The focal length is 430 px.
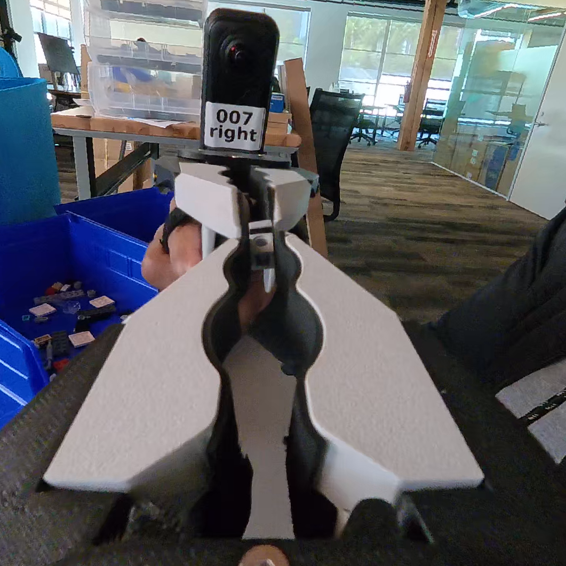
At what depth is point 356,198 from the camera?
4749 millimetres

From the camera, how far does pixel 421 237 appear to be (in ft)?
12.30

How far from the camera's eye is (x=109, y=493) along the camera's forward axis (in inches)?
2.43

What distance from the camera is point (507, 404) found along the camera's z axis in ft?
0.99

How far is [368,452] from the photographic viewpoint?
0.07 metres

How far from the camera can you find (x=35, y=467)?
64 mm

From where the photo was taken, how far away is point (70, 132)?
4.927ft

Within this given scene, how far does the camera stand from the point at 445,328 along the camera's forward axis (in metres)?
0.43
